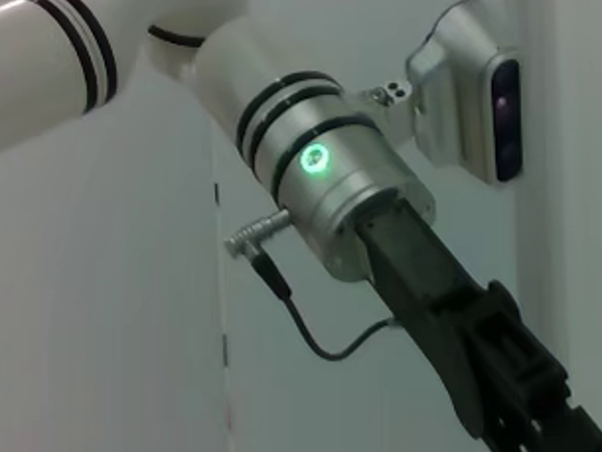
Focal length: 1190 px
does the camera sit more than 2m from point (x=178, y=154)
(yes/no)
no
i need the depth for point (x=216, y=251)
I need it in m. Round it. Just the number.
1.7
What distance is point (x=54, y=354) from the camera at, in m? Round it. Just the number.
1.7
what depth is point (x=269, y=370) at
I need it in m. Round it. Just the number.
1.6
What is the depth value of point (x=381, y=372), in m? Round it. Just the number.
1.6
what depth is point (x=12, y=279) at
I need it in m. Round it. Just the number.
1.6
